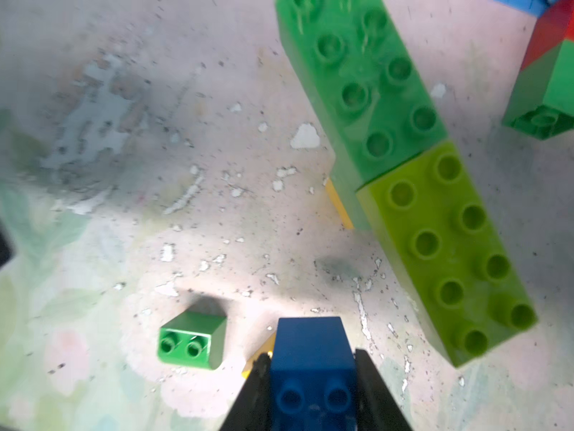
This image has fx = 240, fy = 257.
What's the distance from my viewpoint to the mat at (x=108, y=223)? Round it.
It's about 19 centimeters away.
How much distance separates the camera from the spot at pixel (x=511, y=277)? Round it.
Somewhere near 7 centimeters.
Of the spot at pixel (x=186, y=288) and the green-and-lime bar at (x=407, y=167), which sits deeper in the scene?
Probably the spot at pixel (x=186, y=288).
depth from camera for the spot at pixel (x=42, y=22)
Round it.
Depth: 20 centimeters.
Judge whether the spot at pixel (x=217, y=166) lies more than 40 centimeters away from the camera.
Nope.
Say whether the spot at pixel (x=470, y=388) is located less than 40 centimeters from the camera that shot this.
Yep.
